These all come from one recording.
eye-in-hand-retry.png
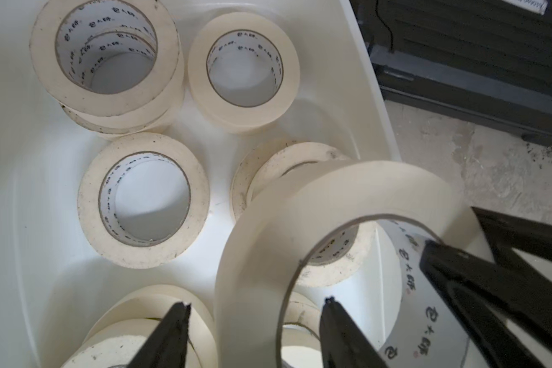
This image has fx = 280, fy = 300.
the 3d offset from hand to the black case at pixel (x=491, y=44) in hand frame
About 0.244 meters right, 0.056 meters up and 0.254 meters forward.
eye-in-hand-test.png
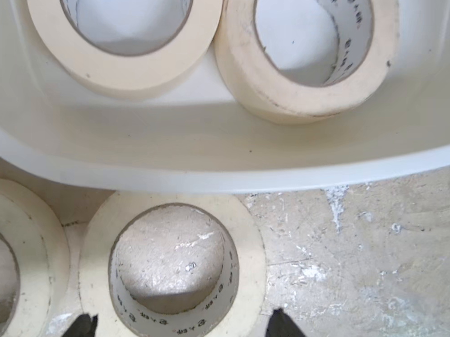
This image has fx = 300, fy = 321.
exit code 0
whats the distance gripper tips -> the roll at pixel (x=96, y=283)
Roughly 0.104 meters.
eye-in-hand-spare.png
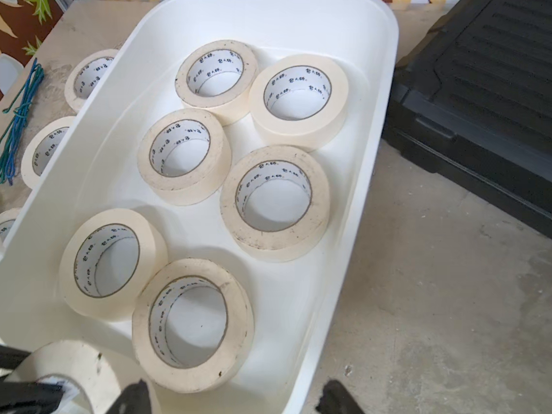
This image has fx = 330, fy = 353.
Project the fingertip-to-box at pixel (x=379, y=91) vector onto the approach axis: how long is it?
Around 0.258 meters forward.
